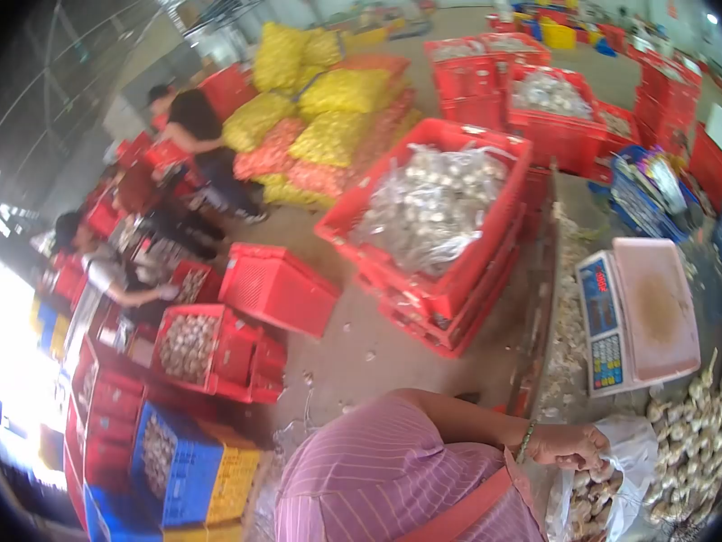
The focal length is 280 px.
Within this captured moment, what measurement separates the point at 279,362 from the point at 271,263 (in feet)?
2.348

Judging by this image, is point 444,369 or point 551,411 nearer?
point 551,411

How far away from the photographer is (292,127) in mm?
1763

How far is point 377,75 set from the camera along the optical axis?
5.211 feet

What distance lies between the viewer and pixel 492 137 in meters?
0.805

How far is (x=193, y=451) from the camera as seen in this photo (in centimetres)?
88.8

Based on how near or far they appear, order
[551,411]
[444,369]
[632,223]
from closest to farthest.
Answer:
[551,411] → [632,223] → [444,369]

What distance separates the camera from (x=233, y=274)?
1.405 metres

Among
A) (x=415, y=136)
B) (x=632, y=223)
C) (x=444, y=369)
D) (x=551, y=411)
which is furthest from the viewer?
(x=444, y=369)

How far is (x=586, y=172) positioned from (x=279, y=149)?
1.861 meters

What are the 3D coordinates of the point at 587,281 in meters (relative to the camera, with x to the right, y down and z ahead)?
(0.543, 0.028, 0.502)

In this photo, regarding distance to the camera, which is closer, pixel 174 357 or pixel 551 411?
pixel 551 411

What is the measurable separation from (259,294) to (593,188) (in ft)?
4.637

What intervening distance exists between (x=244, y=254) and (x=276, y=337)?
1.854ft

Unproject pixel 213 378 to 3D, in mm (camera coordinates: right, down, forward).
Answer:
(-677, 491, 1069)

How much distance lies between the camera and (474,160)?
2.545 ft

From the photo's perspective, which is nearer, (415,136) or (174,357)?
(415,136)

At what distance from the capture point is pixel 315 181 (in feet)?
5.868

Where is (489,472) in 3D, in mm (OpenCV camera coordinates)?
(124, 199, 198)

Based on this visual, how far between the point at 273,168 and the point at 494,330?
1.762 m

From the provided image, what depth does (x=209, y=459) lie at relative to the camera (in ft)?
3.154

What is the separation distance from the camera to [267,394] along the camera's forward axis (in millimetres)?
1441

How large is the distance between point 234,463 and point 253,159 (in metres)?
1.964
